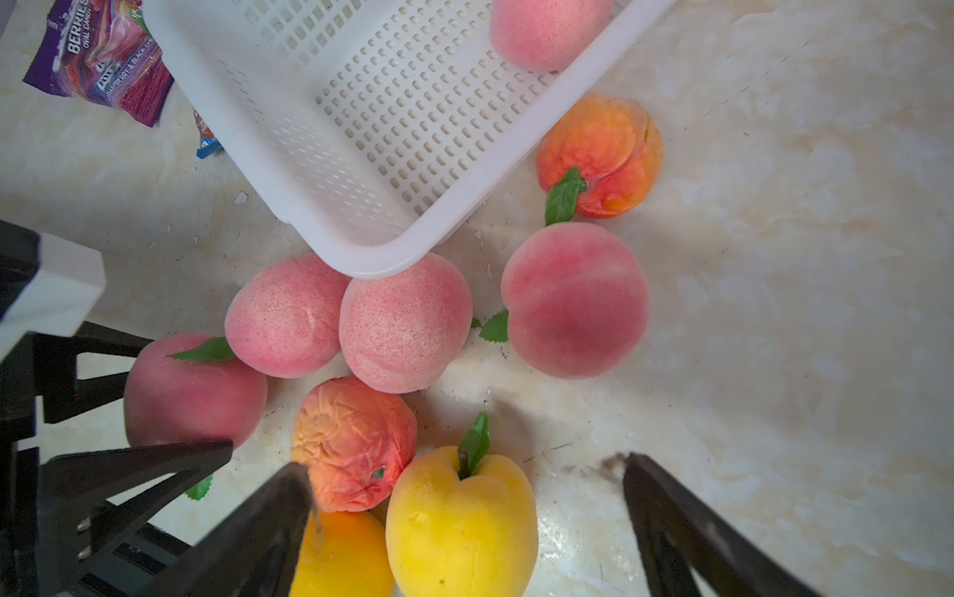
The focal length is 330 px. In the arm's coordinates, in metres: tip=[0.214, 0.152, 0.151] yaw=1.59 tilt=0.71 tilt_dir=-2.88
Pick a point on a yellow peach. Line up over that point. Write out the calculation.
Yellow peach: at (462, 522)
Going straight down, the gripper lands at: (510, 414)
Offset right in the picture ≈ -0.018 m
Offset up in the picture ≈ -0.039 m
Picture right, in the arm's axes = (cos(yaw), sin(yaw)) = (cos(1.59), sin(1.59)) = (-0.019, 1.000)
Picture up, in the arm's axes = (-sin(yaw), cos(yaw)) = (-1.000, -0.019)
Move = offset right × picture right + offset up × picture up = -0.018 × (-0.019, 1.000) + (-0.039) × (-1.000, -0.019) = (0.039, -0.017) m
Goal = tip + move = (0.214, 0.152) + (0.039, -0.017) = (0.253, 0.135) m
Length of the move = √(0.039² + (-0.017)²) = 0.043 m
Already lined up (within 0.02 m)? 0.043 ≥ 0.02, so no
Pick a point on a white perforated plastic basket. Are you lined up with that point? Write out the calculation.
White perforated plastic basket: at (371, 263)
Going straight down, the gripper lands at: (510, 414)
Offset right in the picture ≈ -0.053 m
Offset up in the picture ≈ 0.072 m
Picture right, in the arm's axes = (cos(yaw), sin(yaw)) = (cos(1.59), sin(1.59)) = (-0.019, 1.000)
Picture up, in the arm's axes = (-sin(yaw), cos(yaw)) = (-1.000, -0.019)
Move = offset right × picture right + offset up × picture up = -0.053 × (-0.019, 1.000) + 0.072 × (-1.000, -0.019) = (-0.071, -0.054) m
Goal = tip + move = (0.214, 0.152) + (-0.071, -0.054) = (0.143, 0.098) m
Length of the move = √((-0.071)² + (-0.054)²) = 0.089 m
Lined up (within 0.02 m)? 0.089 ≥ 0.02, so no
